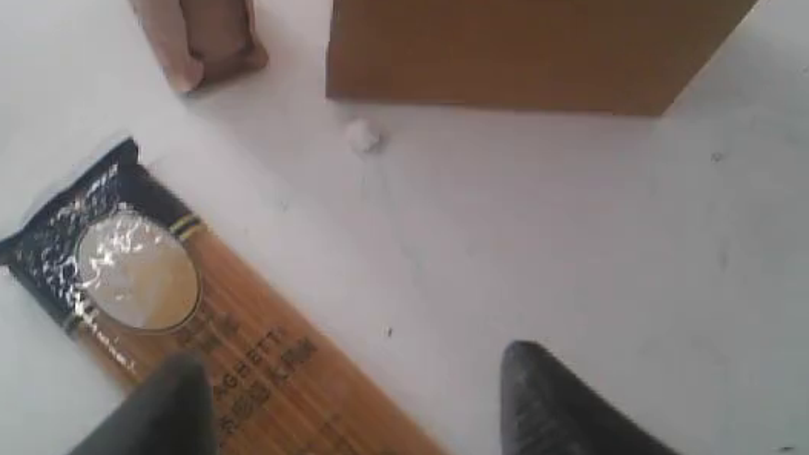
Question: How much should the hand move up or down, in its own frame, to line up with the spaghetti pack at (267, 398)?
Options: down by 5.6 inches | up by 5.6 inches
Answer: down by 5.6 inches

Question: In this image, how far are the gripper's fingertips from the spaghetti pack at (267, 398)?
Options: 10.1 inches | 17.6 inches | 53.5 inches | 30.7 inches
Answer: 10.1 inches

